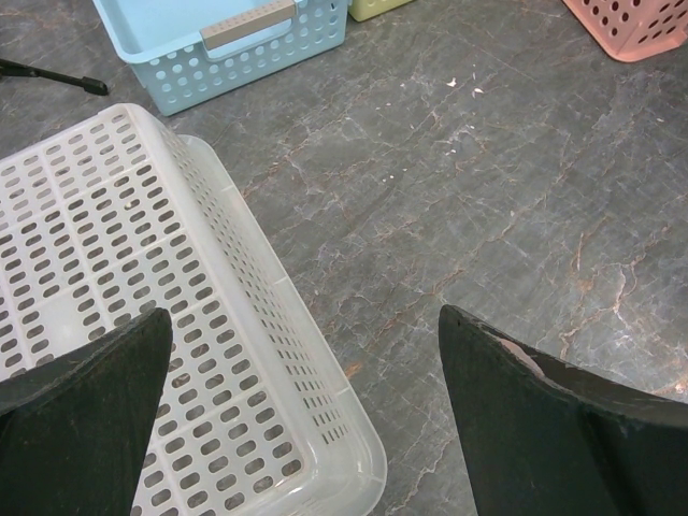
viewer distance to pixel (87, 246): 26.6 centimetres.
viewer distance to pixel (316, 118): 42.6 centimetres.
viewer distance to pixel (619, 233): 39.0 centimetres.
viewer distance to pixel (624, 372): 34.9 centimetres.
viewer distance to pixel (320, 414): 26.6 centimetres.
